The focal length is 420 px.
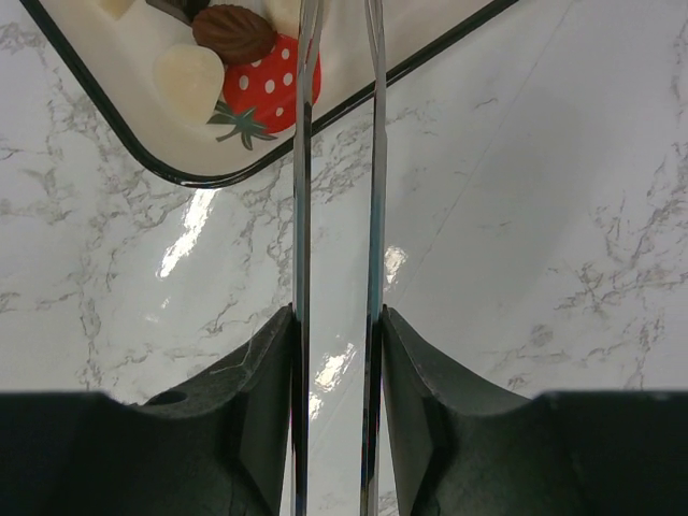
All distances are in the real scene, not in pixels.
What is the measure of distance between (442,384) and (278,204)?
155 mm

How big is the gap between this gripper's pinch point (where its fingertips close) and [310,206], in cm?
8.4

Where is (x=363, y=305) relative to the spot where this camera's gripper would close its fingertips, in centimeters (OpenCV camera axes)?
(1.4, 0.5, 8.0)

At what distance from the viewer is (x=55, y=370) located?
23.7cm

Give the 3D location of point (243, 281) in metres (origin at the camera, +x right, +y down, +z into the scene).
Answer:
(-0.053, 0.012, 0.226)

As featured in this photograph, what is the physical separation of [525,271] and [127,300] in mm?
216

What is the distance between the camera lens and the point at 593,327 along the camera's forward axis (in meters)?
0.23

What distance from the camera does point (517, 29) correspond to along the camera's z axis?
0.20 meters

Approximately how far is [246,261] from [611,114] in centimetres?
20.0

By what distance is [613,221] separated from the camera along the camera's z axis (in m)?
0.22

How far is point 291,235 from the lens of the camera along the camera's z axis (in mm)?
221

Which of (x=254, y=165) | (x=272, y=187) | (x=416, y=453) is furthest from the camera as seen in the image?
(x=272, y=187)

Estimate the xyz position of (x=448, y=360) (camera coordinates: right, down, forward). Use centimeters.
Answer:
(2.4, 2.3, 9.6)

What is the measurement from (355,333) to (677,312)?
17.9cm

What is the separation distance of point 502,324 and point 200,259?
168 millimetres

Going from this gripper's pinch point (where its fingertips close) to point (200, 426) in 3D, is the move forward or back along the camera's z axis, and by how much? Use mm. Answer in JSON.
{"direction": "back", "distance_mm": 99}

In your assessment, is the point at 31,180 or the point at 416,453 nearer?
the point at 416,453

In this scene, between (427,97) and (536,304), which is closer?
(427,97)

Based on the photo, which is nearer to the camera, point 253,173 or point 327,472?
point 253,173

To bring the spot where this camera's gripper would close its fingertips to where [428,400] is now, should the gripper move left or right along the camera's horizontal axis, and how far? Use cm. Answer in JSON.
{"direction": "right", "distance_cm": 1.6}

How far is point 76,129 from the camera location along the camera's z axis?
209mm

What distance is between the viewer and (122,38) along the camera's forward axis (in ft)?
0.65

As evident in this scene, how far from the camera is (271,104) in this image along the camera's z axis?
0.664 feet

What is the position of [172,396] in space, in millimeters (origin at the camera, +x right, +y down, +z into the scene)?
(-30, 24, 74)

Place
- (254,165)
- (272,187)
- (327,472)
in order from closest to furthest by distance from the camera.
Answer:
1. (254,165)
2. (272,187)
3. (327,472)

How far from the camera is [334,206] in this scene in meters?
0.22

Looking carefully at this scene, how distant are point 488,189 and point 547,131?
0.04 metres
